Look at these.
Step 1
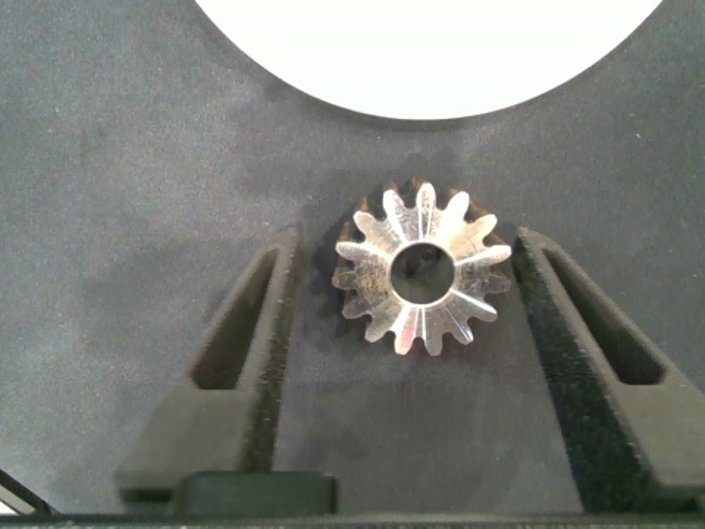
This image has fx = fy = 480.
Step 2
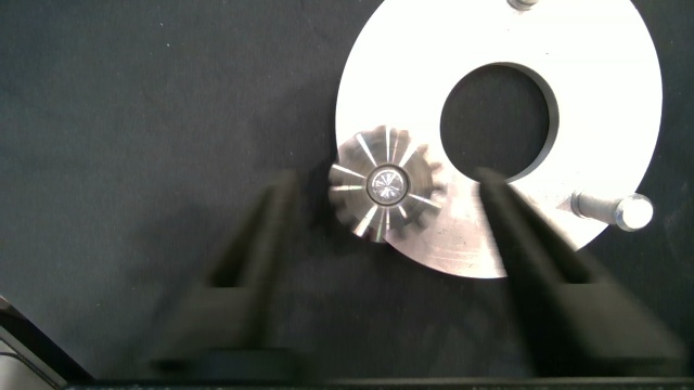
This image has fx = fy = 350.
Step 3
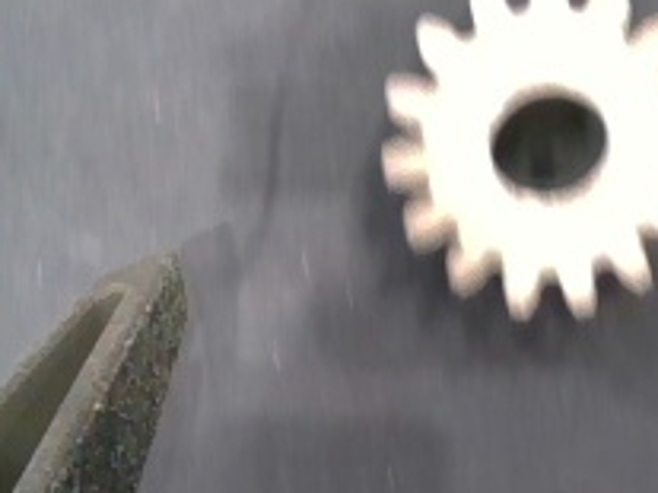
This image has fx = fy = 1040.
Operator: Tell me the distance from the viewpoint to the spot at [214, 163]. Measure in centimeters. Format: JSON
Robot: {"answer_cm": 16}
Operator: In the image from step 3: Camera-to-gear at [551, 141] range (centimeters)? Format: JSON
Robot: {"answer_cm": 15}
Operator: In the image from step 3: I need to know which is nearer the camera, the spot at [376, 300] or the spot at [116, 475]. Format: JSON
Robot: {"answer": "spot at [116, 475]"}
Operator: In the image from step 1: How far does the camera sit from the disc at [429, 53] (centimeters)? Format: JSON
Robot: {"answer_cm": 11}
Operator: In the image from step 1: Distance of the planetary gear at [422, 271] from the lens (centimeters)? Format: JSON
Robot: {"answer_cm": 12}
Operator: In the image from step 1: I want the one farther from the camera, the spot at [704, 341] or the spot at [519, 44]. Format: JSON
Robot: {"answer": "spot at [704, 341]"}
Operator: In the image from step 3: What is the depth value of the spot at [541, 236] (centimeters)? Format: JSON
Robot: {"answer_cm": 13}
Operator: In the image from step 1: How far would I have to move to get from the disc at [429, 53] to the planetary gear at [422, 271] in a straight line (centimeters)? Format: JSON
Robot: {"answer_cm": 5}
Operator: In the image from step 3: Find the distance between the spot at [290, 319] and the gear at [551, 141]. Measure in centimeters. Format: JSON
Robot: {"answer_cm": 5}
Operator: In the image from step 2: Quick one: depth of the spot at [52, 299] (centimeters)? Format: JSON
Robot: {"answer_cm": 17}
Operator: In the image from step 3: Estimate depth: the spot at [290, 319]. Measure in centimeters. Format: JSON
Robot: {"answer_cm": 16}
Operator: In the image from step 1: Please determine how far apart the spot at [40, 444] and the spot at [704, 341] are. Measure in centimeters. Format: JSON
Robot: {"answer_cm": 21}
